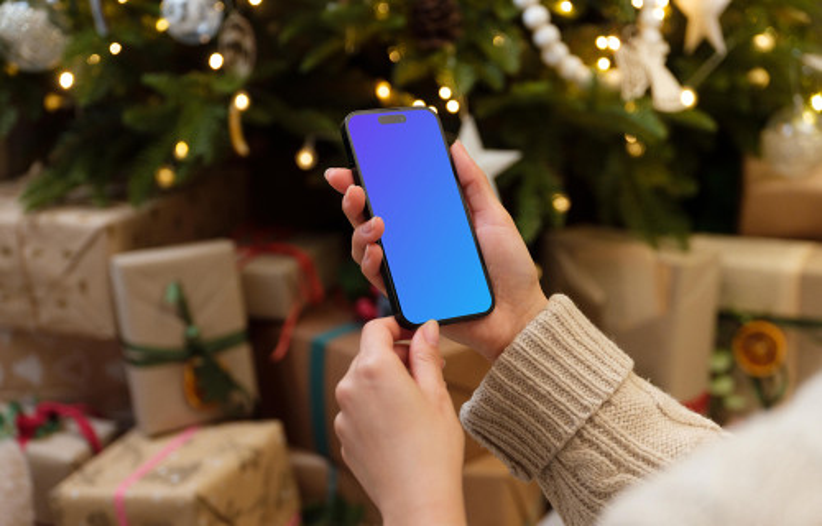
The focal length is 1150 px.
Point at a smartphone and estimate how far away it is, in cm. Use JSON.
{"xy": [418, 216], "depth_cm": 73.8}
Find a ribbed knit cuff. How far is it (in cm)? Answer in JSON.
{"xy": [544, 388], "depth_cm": 69.9}
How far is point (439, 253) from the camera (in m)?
0.74
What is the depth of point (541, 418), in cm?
70.2
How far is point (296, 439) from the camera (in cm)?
104.1
